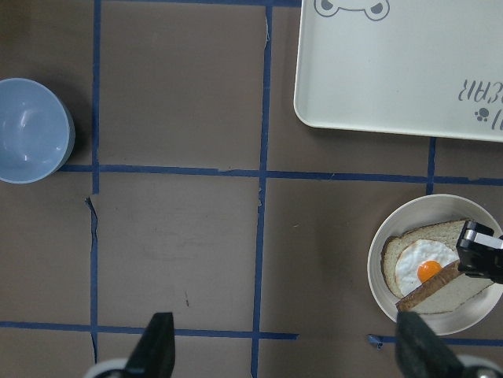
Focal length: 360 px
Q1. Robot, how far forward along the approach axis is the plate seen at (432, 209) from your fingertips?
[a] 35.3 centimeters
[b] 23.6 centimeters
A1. [a]

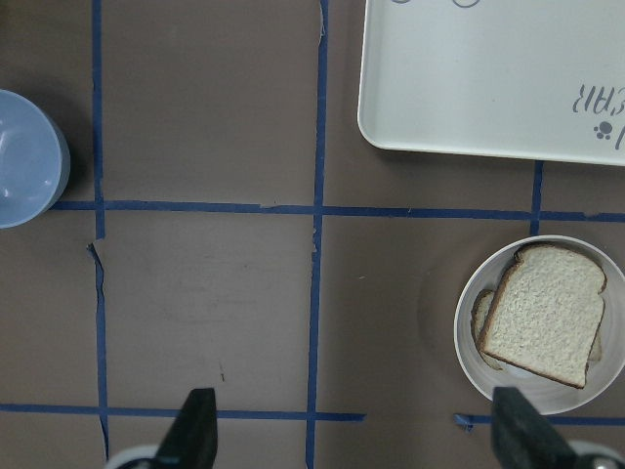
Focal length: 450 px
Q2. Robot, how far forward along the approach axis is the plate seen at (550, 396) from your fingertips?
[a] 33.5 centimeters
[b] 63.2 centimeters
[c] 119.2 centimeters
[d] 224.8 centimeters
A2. [a]

